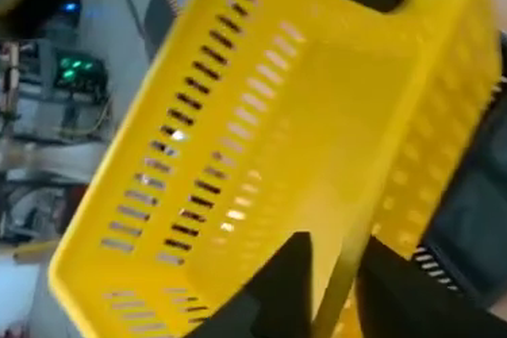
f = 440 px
TCP to the yellow basket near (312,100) along tool axis - 100 mm
side shift to align with the yellow basket - left: 5 mm
gripper-frame vertical shift to the yellow basket - up: 21 mm
